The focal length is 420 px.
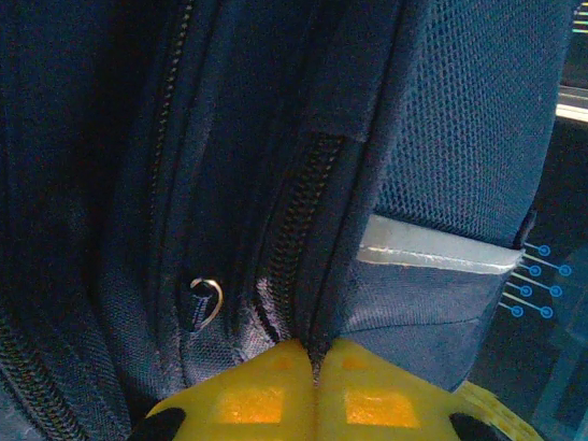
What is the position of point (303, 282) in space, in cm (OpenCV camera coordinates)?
(0.2, 1.3, 8.8)

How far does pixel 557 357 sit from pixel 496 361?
0.091m

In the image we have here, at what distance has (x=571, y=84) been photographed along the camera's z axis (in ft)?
2.210

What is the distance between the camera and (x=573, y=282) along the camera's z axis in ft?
2.131

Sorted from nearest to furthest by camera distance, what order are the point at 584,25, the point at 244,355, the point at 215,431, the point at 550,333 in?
the point at 215,431 < the point at 244,355 < the point at 584,25 < the point at 550,333

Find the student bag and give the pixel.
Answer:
(85,116)

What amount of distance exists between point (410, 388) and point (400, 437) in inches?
0.51

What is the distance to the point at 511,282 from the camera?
69.8 centimetres

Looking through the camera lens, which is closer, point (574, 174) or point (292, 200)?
point (292, 200)

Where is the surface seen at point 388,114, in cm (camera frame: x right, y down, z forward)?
(1.8, -2.0, 7.6)

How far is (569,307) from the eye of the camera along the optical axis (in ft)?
2.116

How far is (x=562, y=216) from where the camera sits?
678 mm

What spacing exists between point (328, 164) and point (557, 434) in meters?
0.746

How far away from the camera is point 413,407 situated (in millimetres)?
65

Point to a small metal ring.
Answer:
(205, 301)

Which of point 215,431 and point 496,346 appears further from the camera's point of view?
point 496,346

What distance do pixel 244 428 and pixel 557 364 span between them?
74.0 centimetres

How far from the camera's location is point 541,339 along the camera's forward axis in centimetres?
65.5

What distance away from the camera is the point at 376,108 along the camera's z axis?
7.6 centimetres
